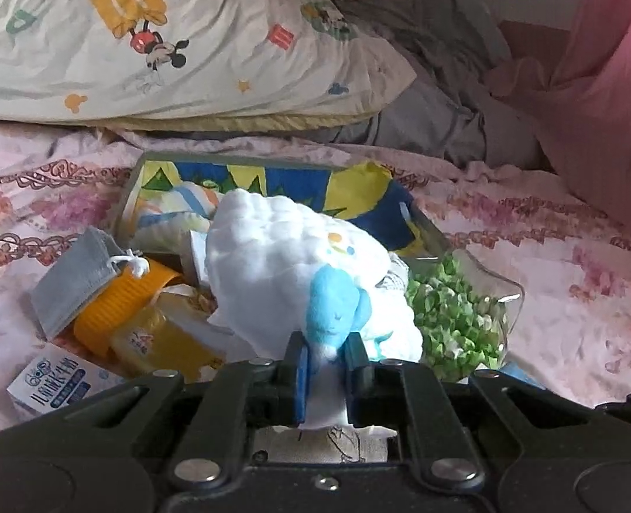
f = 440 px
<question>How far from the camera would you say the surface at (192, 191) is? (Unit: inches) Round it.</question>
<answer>It's roughly 17 inches from the lens.</answer>
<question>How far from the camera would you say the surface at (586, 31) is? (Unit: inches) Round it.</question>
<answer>That's 32 inches.</answer>
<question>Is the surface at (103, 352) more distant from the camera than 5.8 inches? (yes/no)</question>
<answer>Yes</answer>
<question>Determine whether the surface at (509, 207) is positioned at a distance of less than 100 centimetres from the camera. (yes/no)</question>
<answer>Yes</answer>
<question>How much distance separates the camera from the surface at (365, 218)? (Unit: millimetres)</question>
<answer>Close to 593 millimetres.</answer>
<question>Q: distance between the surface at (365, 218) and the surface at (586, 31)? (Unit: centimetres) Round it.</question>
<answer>They're about 80 centimetres apart.</answer>
